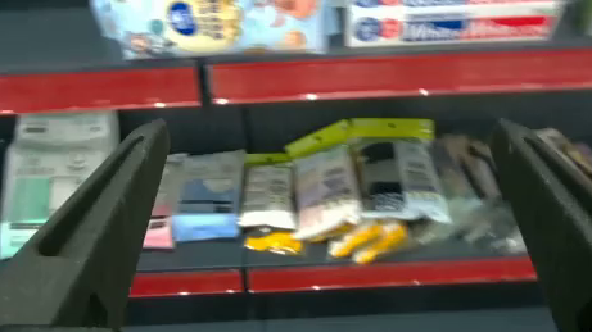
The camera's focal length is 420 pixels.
Input: The spot at x=412, y=53 is how far from the camera?
[a] 23.8 cm
[b] 41.0 cm
Output: [b]
Input: Is the gap between the camera and the spot at x=297, y=66 smaller than 17 cm?
[a] No
[b] Yes
Output: [a]
Input: For this image, is the spot at x=55, y=19 less than 93 cm away from the camera?
[a] No
[b] Yes
Output: [b]
Input: What is the distance between the camera and the spot at x=351, y=194?
[a] 310.3 cm
[b] 34.4 cm
[c] 149.0 cm
[d] 71.6 cm
Output: [d]
Input: Depth estimate for the spot at x=331, y=95, please.
[a] 20.6 cm
[b] 179.3 cm
[c] 87.1 cm
[d] 42.4 cm
Output: [d]
Input: Am I right that the spot at x=406, y=45 is closer to the camera than the spot at x=482, y=109, or not?
[a] No
[b] Yes
Output: [b]
Input: Quick check: how far is the spot at x=406, y=45 from the spot at x=412, y=53?
[a] 1.4 cm
[b] 14.0 cm
[c] 3.0 cm
[d] 6.5 cm
Output: [a]
